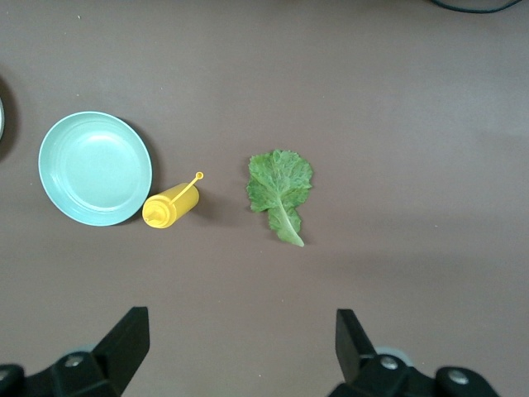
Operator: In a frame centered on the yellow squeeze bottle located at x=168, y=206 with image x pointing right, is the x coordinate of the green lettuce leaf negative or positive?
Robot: positive
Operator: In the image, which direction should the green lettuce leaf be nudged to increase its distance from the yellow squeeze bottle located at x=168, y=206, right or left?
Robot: right
